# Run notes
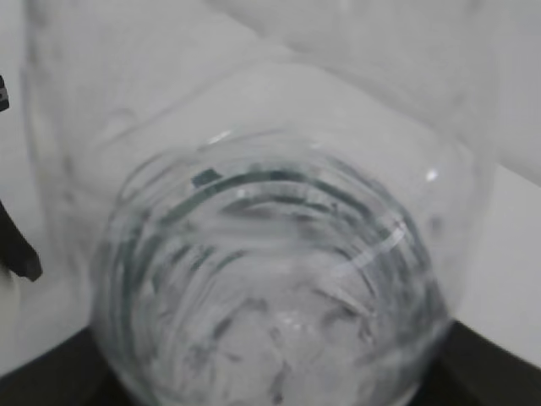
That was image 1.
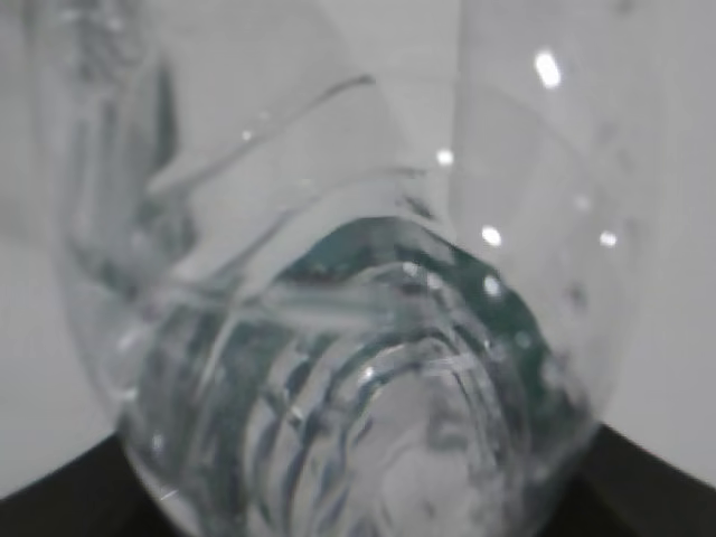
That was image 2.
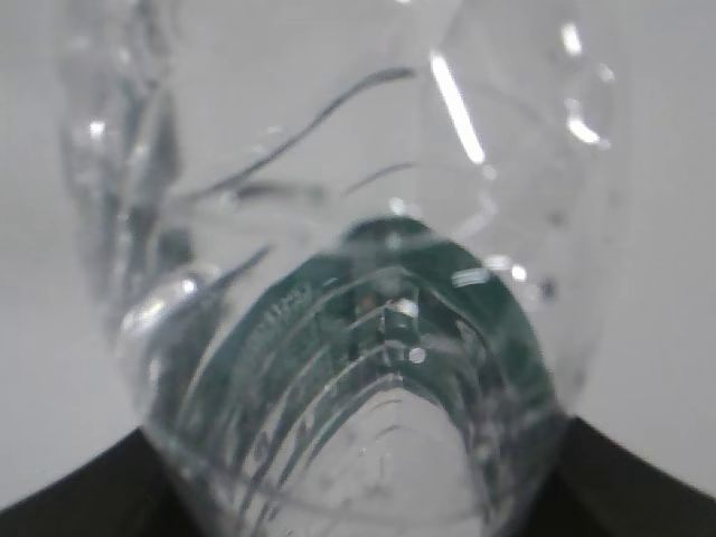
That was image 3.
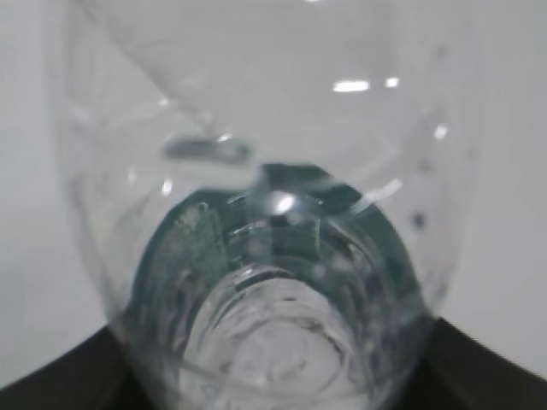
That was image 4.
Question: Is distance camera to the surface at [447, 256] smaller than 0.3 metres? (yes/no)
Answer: No.

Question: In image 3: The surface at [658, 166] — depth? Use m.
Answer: 0.281 metres.

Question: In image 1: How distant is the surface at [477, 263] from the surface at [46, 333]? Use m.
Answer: 0.323 metres.

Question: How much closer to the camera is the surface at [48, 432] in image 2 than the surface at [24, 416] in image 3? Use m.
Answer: 0.073 metres.

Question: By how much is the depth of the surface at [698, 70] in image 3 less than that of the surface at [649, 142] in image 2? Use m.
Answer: 0.154 metres.

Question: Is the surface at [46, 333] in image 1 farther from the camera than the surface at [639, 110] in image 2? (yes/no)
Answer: No.

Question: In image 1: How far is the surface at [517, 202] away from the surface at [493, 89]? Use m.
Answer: 0.114 metres.

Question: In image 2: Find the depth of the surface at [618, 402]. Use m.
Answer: 0.411 metres.

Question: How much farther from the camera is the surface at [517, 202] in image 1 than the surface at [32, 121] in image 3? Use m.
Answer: 0.159 metres.

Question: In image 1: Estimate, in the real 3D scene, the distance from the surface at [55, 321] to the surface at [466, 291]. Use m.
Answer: 0.294 metres.

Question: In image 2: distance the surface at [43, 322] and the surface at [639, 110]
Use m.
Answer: 0.424 metres.

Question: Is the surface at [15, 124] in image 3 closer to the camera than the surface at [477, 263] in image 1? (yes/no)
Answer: Yes.

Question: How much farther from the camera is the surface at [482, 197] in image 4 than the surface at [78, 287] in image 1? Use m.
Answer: 0.112 metres.

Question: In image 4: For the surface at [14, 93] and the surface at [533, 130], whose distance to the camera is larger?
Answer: The surface at [14, 93].

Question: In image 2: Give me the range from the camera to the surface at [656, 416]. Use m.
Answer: 0.396 metres.

